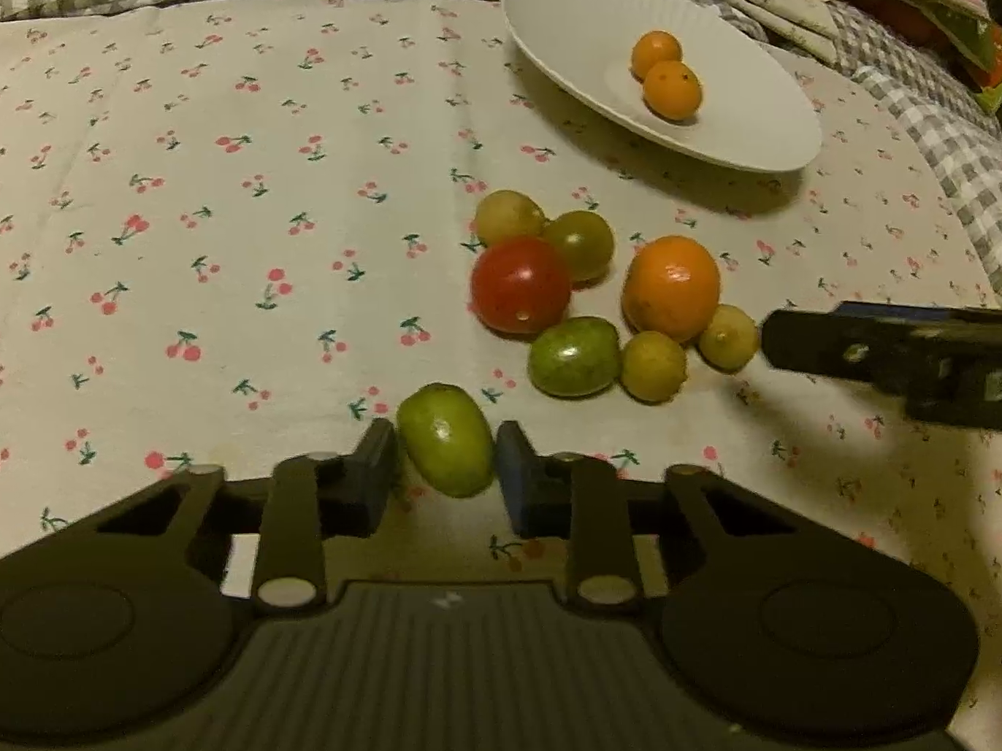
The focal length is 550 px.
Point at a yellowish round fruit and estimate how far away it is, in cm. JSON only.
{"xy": [731, 339], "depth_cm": 19.6}
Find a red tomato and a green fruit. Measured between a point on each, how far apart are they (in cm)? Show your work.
Red tomato: at (520, 283), depth ≈ 18.5 cm
Green fruit: at (443, 428), depth ≈ 14.9 cm
Difference in the image plane ≈ 4.9 cm
Depth difference = 18.5 − 14.9 = 3.6 cm
Straight-line distance = √(difference in the image plane² + depth difference²) = √(4.9² + 3.6²) = 6.1 cm
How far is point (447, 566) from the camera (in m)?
0.153
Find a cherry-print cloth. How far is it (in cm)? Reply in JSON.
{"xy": [159, 240], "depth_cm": 20.6}
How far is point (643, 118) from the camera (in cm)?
29.0
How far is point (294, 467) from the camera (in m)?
0.099
